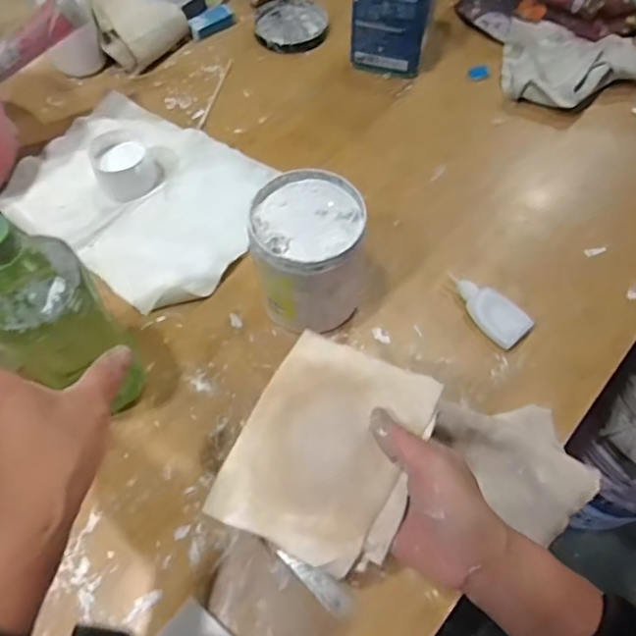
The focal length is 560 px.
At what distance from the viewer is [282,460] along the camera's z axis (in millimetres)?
368

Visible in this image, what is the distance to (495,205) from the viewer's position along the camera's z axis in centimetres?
59.8

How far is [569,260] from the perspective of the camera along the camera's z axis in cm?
57.7

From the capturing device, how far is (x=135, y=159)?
0.587 metres

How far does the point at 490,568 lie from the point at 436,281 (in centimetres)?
30.2

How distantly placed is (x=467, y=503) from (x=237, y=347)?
272 mm

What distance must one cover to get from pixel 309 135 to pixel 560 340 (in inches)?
14.08

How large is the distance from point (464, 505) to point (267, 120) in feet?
1.672

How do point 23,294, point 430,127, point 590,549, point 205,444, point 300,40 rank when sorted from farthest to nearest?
point 590,549, point 300,40, point 430,127, point 205,444, point 23,294

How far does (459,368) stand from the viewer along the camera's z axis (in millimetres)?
521

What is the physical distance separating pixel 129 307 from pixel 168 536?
21.7 cm

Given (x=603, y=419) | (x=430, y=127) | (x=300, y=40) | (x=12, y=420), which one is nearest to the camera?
(x=12, y=420)

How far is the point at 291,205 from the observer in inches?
18.69

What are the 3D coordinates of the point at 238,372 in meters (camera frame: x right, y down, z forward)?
(-0.072, 0.050, 0.516)

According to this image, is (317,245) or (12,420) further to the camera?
(317,245)

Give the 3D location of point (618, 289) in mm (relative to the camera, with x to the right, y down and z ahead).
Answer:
(296, -29, 555)

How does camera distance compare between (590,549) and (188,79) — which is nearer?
(188,79)

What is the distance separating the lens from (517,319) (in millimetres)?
527

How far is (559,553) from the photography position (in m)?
1.156

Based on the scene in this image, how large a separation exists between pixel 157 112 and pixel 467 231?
39.3cm

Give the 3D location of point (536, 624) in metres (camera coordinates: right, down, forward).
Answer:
(0.124, 0.174, 0.320)

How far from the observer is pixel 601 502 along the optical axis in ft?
3.239

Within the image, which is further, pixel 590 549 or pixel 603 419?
pixel 590 549
